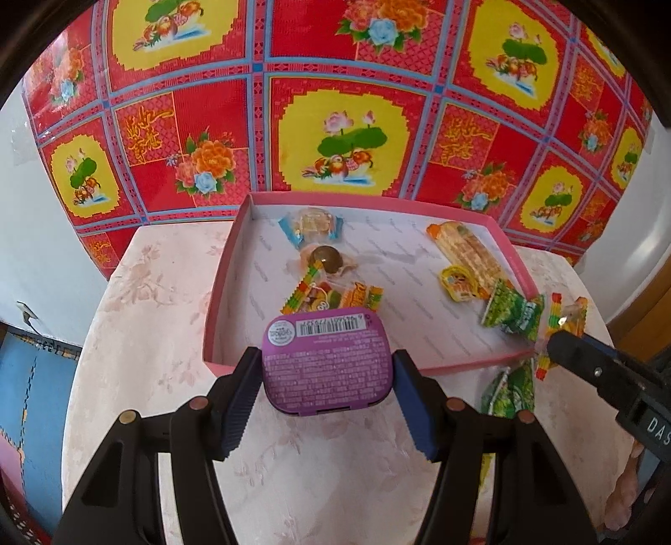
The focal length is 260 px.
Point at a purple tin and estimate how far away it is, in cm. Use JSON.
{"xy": [327, 360], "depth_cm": 10.7}
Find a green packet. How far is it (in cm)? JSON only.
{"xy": [508, 311], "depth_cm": 17.6}
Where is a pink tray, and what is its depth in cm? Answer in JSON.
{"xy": [441, 332], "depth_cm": 19.1}
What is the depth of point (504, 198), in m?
0.241
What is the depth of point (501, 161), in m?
0.203
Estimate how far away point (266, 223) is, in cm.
24.9
